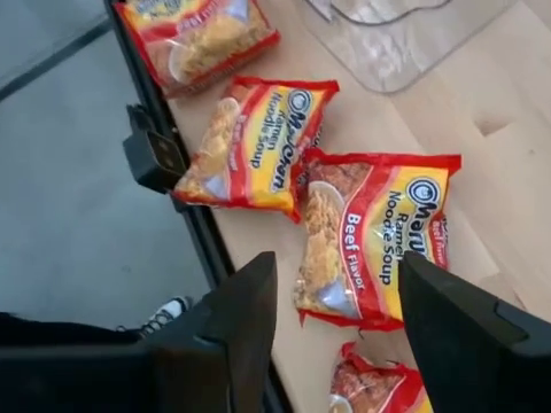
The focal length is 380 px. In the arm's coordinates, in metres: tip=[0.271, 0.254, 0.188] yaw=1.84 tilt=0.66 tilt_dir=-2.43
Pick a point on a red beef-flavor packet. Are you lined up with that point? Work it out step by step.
Red beef-flavor packet: pixel (375, 234)
Spot straight below the gripper: (403, 285)
Error right in the image ≈ -0.013 m
Error up in the image ≈ 0.034 m
Image right, in the arm's axes = (cos(yaw), sin(yaw)) = (cos(1.84), sin(1.84)) = (-0.266, 0.964)
Image up, in the arm's axes = (-sin(yaw), cos(yaw)) = (-0.964, -0.266)
Move = error right × image right + error up × image up = -0.013 × (-0.266, 0.964) + 0.034 × (-0.964, -0.266) = (-0.029, -0.022) m
Goal = tip + move = (0.271, 0.254) + (-0.029, -0.022) = (0.242, 0.232) m
Length of the move = √((-0.029)² + (-0.022)²) = 0.036 m
Lined up (within 0.02 m)? 0.036 ≥ 0.02, so no
